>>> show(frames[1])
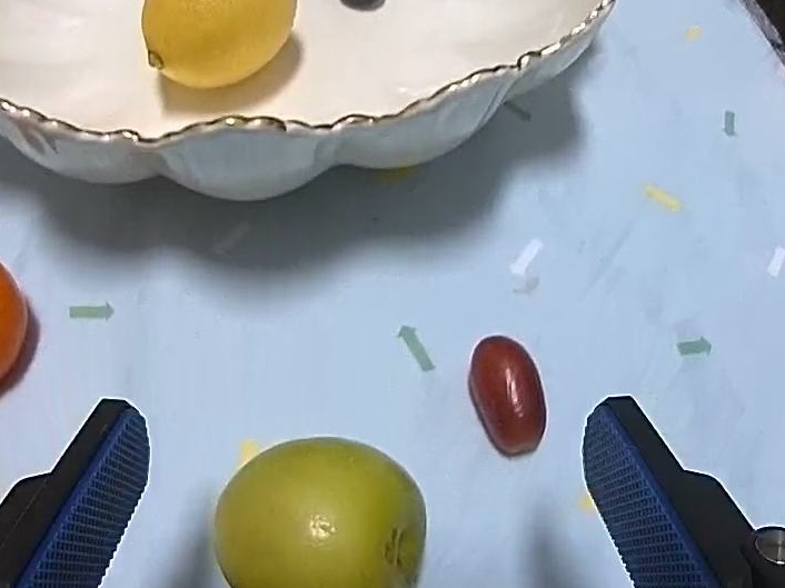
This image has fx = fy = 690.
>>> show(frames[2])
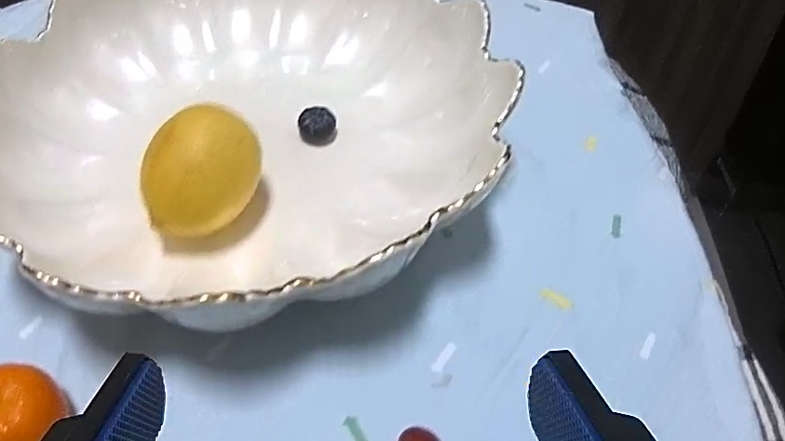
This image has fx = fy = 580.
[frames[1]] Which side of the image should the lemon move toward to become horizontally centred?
right

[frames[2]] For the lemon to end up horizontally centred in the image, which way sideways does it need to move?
right

